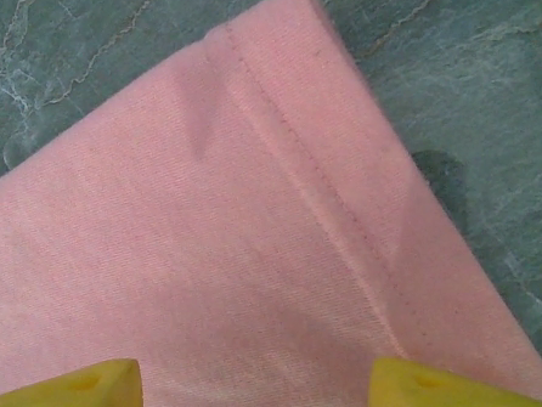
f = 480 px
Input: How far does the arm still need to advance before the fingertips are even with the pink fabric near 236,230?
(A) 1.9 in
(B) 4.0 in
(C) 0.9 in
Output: C
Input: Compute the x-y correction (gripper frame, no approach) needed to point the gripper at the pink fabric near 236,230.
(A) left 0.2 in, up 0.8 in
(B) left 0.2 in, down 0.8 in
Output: A
